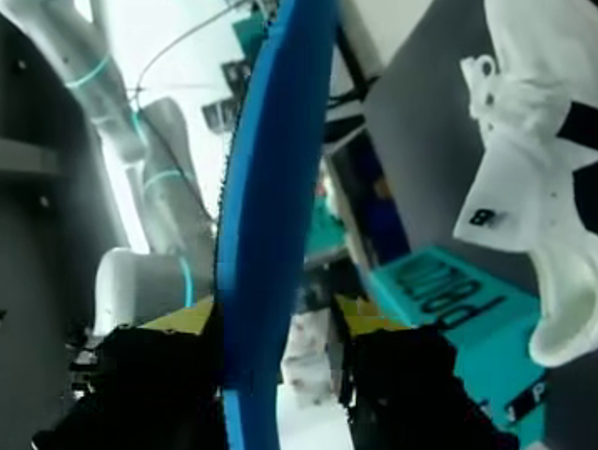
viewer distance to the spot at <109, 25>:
2.97 m
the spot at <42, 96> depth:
2.81 m
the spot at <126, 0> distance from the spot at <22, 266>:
2.91 m
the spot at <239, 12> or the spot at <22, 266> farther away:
the spot at <239, 12>
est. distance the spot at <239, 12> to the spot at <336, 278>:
2.56 m
